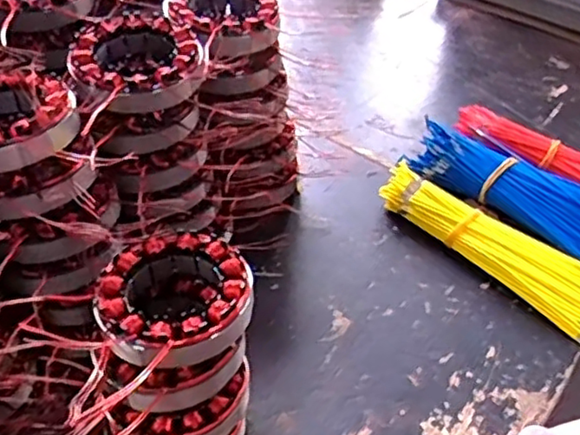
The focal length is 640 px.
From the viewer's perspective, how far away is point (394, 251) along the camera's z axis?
0.566 metres

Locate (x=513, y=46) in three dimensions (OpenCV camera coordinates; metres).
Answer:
(0.311, -0.238, 0.870)

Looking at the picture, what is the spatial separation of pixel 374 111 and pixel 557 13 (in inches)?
14.59

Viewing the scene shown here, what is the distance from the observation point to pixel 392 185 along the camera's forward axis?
585 millimetres

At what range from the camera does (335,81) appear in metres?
0.782

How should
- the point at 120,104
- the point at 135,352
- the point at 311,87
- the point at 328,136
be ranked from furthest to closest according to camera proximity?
the point at 311,87 > the point at 328,136 > the point at 120,104 > the point at 135,352

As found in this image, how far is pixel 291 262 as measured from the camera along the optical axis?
0.558 m

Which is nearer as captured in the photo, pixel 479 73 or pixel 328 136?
pixel 328 136

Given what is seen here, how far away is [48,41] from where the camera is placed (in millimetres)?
517

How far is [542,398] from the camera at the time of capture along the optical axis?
453 mm

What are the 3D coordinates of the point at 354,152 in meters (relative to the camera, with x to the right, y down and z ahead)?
(0.068, -0.069, 0.670)

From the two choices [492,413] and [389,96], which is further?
[389,96]

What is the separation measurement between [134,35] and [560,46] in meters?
0.638

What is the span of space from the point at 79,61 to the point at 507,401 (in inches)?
14.95

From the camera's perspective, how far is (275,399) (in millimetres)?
454

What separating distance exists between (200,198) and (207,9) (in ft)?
0.506

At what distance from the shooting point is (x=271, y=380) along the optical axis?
465 millimetres

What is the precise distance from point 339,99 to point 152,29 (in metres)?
0.323

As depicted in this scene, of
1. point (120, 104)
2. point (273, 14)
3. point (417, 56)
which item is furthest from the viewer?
point (417, 56)

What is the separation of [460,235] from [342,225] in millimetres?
109

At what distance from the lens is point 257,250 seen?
0.553 metres

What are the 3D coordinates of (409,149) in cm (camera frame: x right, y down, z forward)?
(12.8, -7.3, 67.3)

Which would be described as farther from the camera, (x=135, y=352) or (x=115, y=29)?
(x=115, y=29)
